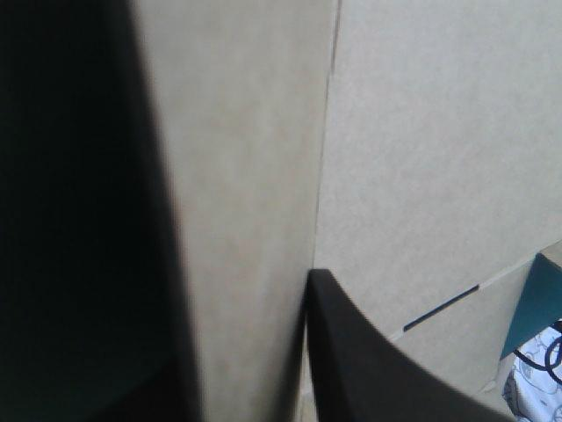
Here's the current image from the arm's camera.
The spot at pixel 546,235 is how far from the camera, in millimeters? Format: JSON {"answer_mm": 264}
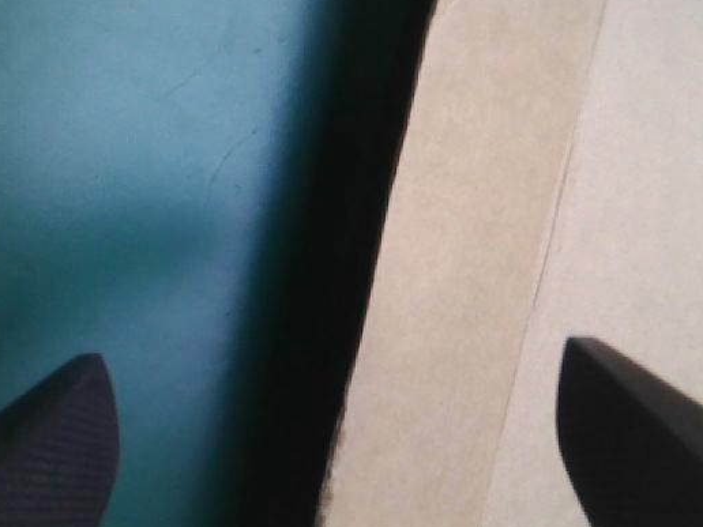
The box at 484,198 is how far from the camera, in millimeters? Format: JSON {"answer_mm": 201}
